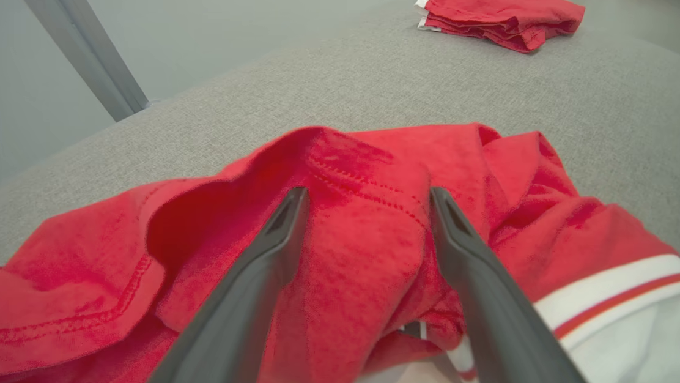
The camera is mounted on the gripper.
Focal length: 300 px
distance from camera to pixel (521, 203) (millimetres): 126
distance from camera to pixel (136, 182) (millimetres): 226
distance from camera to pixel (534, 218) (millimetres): 129
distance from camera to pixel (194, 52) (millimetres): 605
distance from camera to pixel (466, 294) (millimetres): 73
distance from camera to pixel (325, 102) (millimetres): 270
